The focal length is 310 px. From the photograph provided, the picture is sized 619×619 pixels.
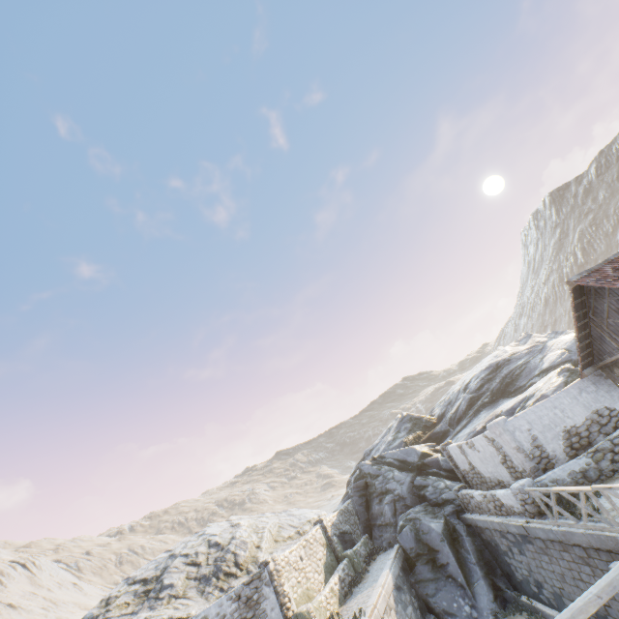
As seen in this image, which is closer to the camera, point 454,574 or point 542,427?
point 542,427

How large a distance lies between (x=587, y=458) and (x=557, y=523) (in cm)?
314

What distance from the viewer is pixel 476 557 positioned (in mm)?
14922

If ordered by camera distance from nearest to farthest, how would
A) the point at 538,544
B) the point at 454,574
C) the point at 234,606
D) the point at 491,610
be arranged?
the point at 538,544 → the point at 234,606 → the point at 491,610 → the point at 454,574

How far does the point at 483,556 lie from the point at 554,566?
5.31 meters

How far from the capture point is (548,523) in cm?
1027

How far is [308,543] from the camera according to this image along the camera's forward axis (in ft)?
53.8

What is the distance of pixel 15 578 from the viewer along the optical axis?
5353cm

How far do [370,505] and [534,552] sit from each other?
11.1 m

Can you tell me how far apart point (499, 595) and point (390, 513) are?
6.05 m

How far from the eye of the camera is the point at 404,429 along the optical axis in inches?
1089

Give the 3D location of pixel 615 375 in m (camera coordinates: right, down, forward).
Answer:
(12.12, 2.62, 12.26)

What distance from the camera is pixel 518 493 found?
37.1 ft

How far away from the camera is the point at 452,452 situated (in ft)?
56.5

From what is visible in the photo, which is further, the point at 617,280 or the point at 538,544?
the point at 538,544

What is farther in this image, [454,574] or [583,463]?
[454,574]

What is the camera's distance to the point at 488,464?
47.0ft

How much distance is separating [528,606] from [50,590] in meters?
77.1

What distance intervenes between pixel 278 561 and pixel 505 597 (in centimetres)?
1023

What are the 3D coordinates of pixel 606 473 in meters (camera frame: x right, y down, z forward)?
(10.61, 5.85, 11.04)

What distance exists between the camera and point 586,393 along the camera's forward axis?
12.7 metres

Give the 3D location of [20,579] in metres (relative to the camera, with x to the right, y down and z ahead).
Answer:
(-50.40, 47.19, 54.03)

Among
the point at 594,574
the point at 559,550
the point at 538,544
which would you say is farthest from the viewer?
the point at 538,544
